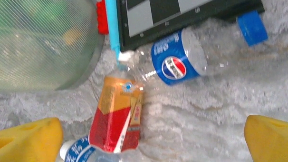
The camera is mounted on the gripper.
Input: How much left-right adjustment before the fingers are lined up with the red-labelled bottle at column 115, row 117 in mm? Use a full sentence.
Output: With respect to the gripper tips, the lateral displacement of the red-labelled bottle at column 115, row 117 is 45 mm to the left.
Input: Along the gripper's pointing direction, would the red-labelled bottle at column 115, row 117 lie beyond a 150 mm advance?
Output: no
